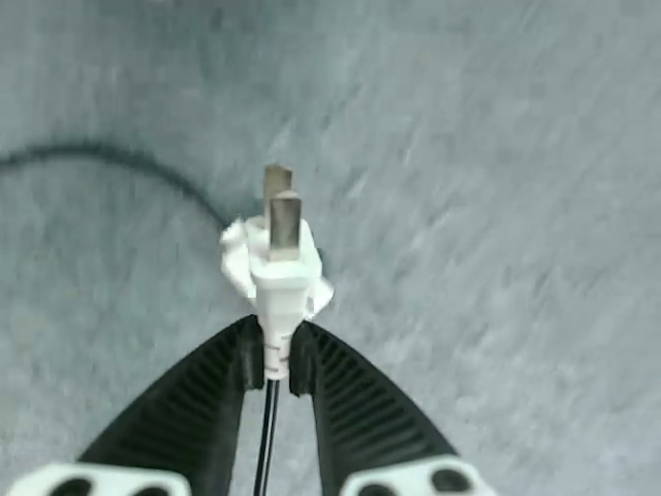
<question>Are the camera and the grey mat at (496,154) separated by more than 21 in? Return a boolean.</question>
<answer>false</answer>
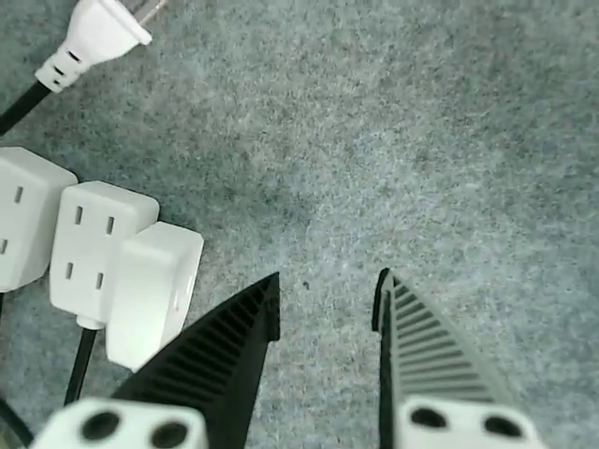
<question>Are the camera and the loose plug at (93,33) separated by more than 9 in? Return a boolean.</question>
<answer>false</answer>
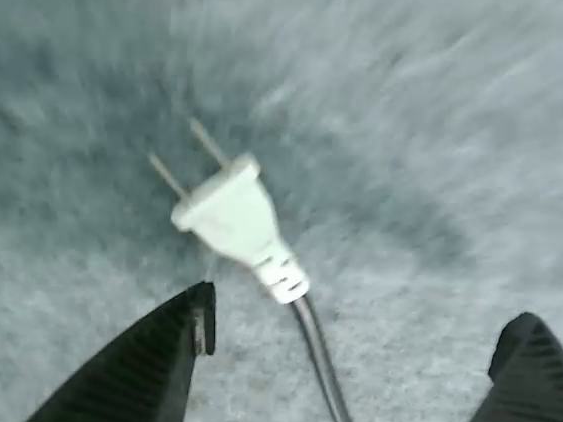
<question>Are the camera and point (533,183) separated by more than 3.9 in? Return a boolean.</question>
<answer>true</answer>
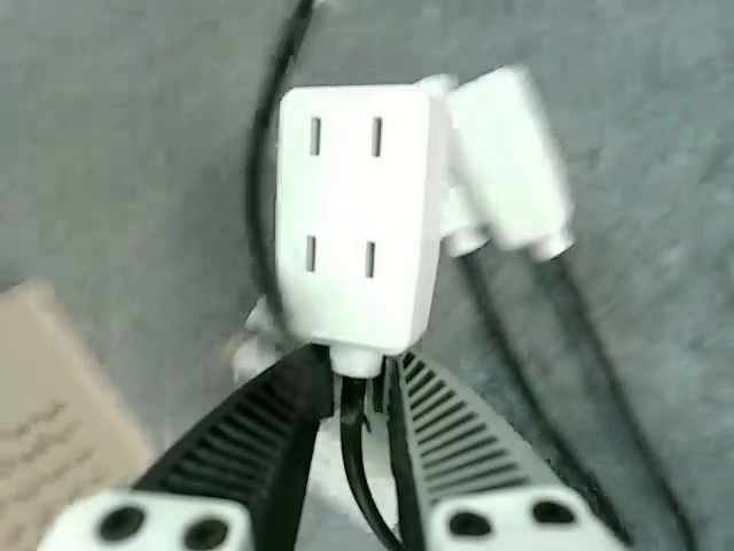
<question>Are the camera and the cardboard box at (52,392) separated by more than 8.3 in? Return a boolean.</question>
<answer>true</answer>
